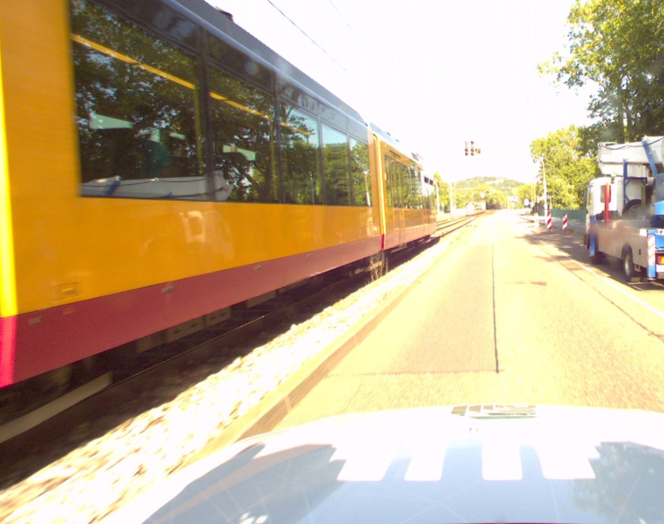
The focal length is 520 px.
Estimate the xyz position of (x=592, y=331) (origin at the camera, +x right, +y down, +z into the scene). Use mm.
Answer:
(3194, 891, 5940)

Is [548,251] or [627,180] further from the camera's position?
[548,251]

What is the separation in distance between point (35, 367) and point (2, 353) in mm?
208

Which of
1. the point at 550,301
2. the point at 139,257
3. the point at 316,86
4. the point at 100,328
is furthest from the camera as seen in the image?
the point at 316,86

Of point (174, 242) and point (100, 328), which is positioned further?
point (174, 242)

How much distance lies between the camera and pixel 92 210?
4.07 m

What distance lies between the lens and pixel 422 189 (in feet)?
63.5

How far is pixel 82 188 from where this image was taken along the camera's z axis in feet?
13.0

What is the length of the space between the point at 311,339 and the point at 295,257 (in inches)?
59.8

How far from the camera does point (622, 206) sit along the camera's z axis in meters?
12.5

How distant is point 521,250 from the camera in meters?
18.1

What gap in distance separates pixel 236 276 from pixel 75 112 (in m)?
2.37

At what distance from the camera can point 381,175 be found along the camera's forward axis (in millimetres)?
12715

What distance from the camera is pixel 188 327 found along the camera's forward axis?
5536mm

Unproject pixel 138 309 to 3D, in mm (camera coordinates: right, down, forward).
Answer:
(-1318, 319, 4516)

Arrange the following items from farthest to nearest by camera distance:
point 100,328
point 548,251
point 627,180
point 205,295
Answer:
1. point 548,251
2. point 627,180
3. point 205,295
4. point 100,328

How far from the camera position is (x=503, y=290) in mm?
9327

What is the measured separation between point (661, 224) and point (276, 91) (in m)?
8.01

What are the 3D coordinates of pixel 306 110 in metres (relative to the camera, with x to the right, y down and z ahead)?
(-0.30, -2.24, 8.08)

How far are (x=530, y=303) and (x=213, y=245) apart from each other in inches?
195

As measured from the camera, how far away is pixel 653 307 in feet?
23.0

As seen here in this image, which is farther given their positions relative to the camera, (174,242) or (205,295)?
(205,295)

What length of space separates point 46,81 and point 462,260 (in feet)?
42.0
